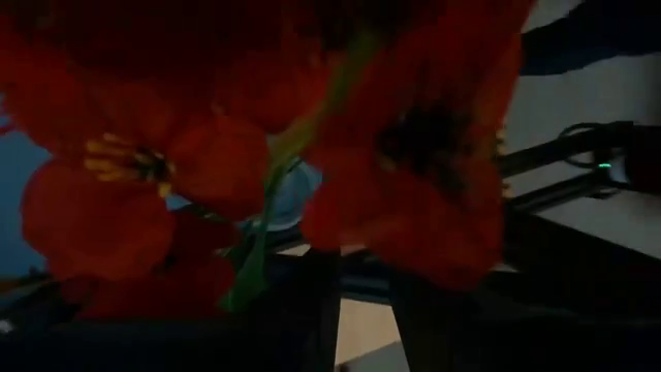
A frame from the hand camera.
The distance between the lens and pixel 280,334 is 4 cm.
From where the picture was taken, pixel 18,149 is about 27 cm away.
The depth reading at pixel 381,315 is 40 cm.
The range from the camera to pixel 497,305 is 6 cm.
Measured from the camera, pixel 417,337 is 8 cm away.
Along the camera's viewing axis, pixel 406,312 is 9 cm out.
